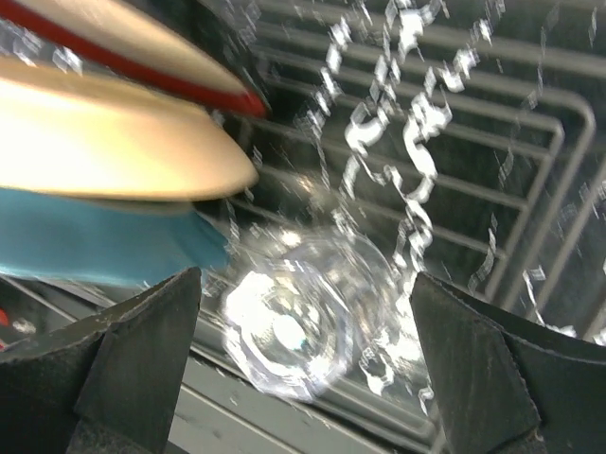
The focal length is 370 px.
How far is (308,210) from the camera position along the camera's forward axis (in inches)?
11.01

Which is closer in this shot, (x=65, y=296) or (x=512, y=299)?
(x=512, y=299)

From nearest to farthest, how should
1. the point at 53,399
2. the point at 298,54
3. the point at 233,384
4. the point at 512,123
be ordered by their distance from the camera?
the point at 53,399 < the point at 512,123 < the point at 298,54 < the point at 233,384

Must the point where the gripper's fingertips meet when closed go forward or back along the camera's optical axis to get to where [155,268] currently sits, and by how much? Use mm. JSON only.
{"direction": "forward", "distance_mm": 20}

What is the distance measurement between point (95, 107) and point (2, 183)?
0.048m

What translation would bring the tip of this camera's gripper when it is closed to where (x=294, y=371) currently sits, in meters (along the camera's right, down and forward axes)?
(-0.004, 0.047, 0.025)

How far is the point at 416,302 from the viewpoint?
0.143 metres

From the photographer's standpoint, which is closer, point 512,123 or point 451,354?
point 451,354

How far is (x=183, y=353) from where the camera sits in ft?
0.424

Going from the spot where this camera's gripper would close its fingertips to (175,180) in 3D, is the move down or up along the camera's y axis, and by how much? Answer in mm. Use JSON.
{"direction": "up", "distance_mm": 41}

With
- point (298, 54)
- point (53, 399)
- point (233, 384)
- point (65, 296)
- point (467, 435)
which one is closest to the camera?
point (53, 399)

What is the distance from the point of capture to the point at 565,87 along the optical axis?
21.6 cm

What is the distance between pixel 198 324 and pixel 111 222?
0.604 feet

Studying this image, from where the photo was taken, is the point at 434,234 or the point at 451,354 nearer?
the point at 451,354

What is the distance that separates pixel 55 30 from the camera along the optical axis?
9.96 inches

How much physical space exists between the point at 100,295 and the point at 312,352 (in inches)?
11.06

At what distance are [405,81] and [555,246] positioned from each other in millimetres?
141

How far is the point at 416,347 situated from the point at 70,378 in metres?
0.236

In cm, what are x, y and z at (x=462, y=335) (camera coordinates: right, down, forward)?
(4.2, 2.8, 10.0)

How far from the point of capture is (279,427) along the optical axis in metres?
0.310

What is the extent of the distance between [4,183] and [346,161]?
0.195m

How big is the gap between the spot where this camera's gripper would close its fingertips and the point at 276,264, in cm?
2.7

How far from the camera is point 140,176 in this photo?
15.0cm

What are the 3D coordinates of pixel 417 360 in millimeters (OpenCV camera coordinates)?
(79, 93, 264)

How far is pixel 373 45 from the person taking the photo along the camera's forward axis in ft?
0.821

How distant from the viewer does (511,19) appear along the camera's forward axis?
22.1 cm

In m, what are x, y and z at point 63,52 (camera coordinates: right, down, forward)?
(-0.229, -0.169, 0.346)
